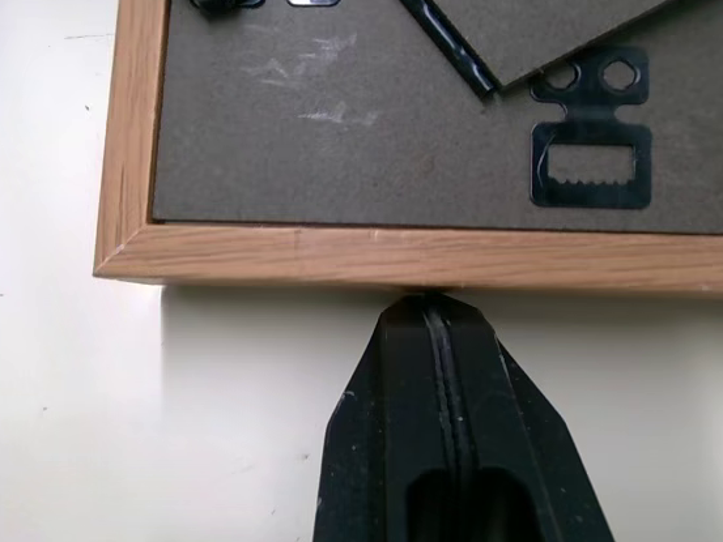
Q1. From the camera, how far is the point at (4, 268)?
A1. 113 millimetres

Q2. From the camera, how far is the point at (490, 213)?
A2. 87 millimetres

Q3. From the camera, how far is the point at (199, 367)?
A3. 106 millimetres

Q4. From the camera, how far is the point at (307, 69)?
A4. 92 millimetres

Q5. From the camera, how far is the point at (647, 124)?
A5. 87 millimetres

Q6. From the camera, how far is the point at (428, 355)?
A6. 72 millimetres

